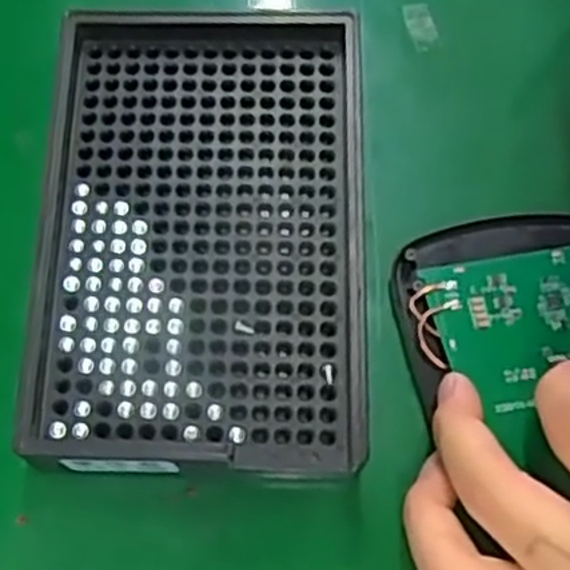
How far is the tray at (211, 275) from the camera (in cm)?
25.9
